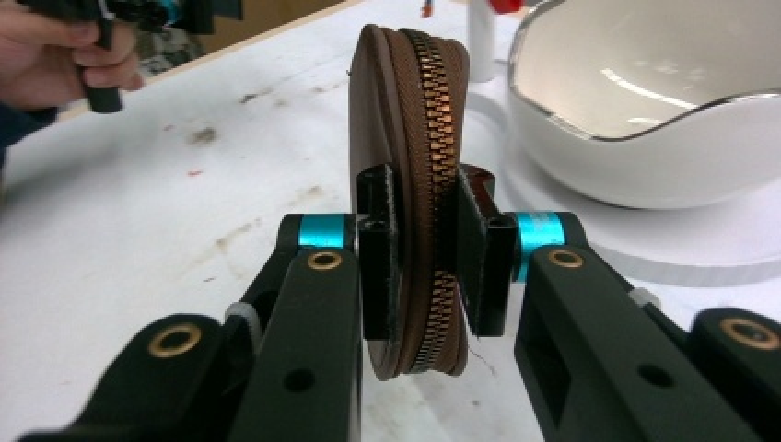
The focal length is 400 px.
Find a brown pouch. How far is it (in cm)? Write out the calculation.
Pixel: (411, 65)
Edges: (408, 30), (408, 371)
Size in the image = 371 - 30 = 341 px
True size ≈ 10.1 cm
Distance from the camera = focal length · true size / size in the image = 400 · 10.1 / 341 = 11.8 cm
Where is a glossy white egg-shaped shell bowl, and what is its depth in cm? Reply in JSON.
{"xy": [647, 78], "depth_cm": 23.5}
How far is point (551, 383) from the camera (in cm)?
7.1
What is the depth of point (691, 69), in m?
0.219
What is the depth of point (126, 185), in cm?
32.1
